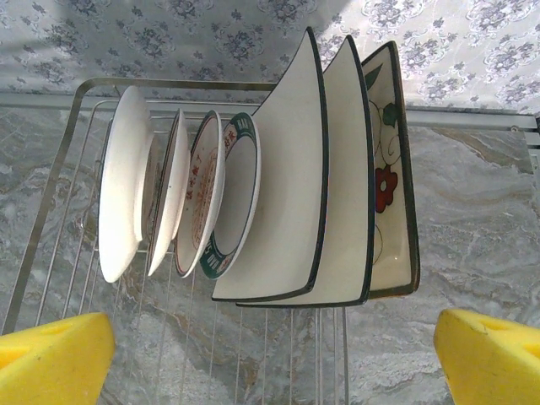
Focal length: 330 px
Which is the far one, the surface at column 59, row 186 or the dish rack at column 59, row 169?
Looks like the surface at column 59, row 186.
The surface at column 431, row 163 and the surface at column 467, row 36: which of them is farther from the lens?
The surface at column 431, row 163 is more distant.
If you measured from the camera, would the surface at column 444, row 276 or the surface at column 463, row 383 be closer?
It looks like the surface at column 463, row 383 is nearer.
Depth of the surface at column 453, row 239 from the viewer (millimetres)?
About 439 mm.
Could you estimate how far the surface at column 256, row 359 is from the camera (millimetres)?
392 mm.
